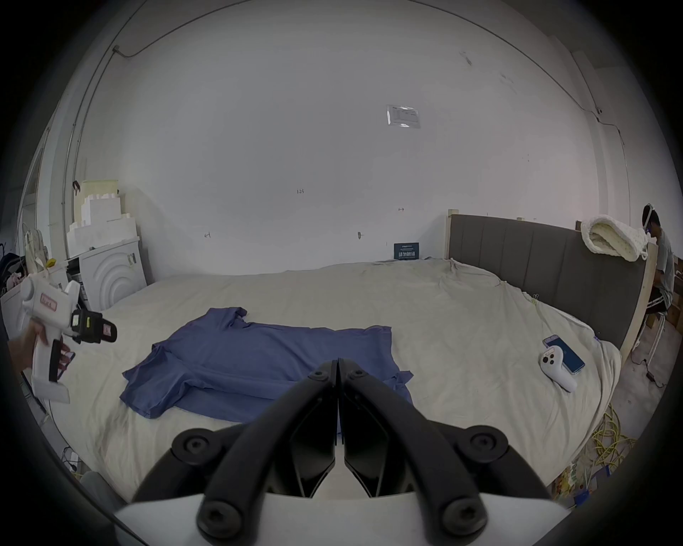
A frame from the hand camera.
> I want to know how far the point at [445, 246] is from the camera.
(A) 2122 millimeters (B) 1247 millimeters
B
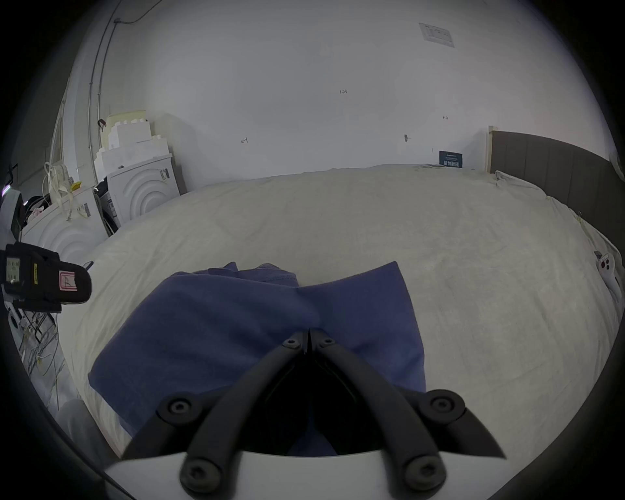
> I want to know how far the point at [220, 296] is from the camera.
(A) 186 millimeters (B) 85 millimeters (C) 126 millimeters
C
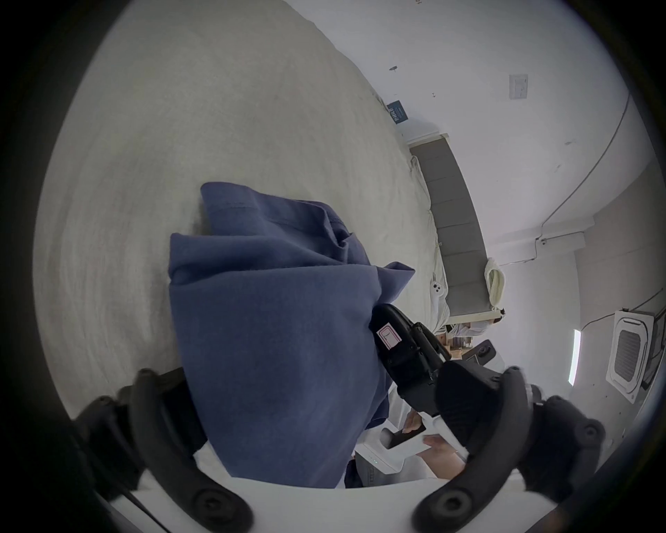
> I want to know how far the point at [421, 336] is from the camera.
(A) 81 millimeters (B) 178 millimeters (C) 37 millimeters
B
